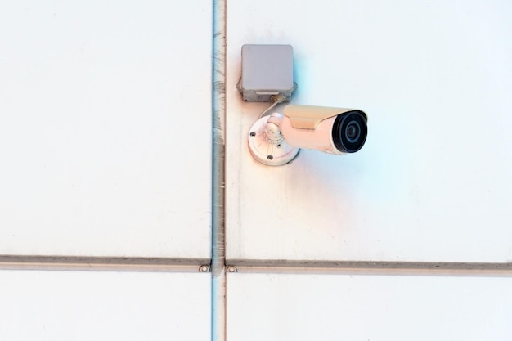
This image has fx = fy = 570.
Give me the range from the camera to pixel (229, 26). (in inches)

37.7

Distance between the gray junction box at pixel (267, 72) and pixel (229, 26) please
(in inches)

5.0

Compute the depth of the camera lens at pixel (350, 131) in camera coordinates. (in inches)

31.8

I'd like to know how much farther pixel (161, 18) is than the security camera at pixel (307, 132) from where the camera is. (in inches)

5.9

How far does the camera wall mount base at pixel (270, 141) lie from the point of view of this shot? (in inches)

35.8

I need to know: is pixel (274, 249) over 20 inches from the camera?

Yes

